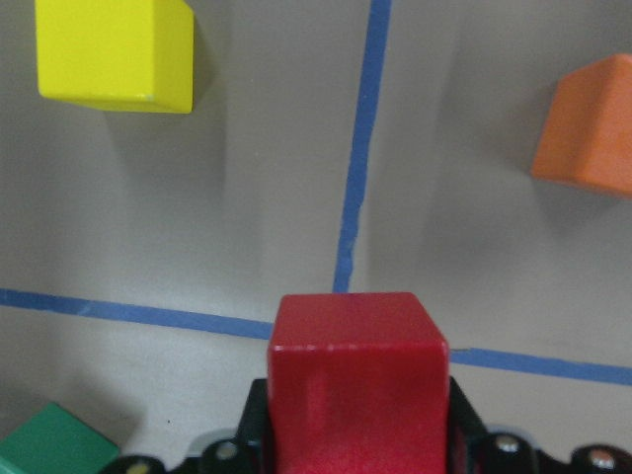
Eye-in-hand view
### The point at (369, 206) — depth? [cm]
23.4

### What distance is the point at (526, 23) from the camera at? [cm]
21.3

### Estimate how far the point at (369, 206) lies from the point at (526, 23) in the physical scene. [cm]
11.2

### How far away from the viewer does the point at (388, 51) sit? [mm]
220

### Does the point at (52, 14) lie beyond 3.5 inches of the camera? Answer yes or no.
yes

